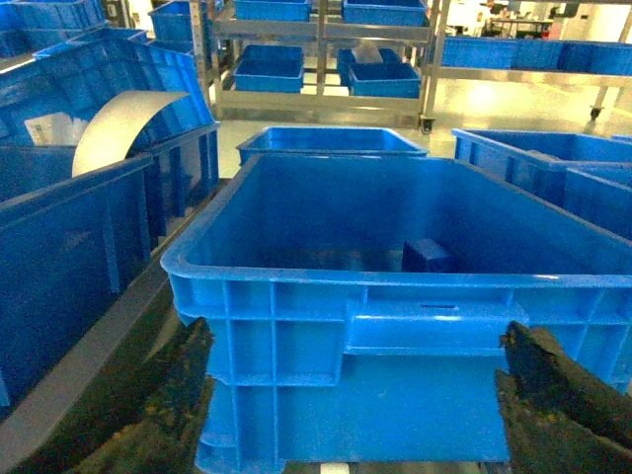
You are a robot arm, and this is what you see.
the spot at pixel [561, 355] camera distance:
8.6 cm
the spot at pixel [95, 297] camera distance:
45.3 cm
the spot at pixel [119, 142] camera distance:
52.0 cm
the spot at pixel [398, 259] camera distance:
63.2 cm
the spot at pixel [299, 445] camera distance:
27.5 cm
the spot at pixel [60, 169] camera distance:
56.5 cm
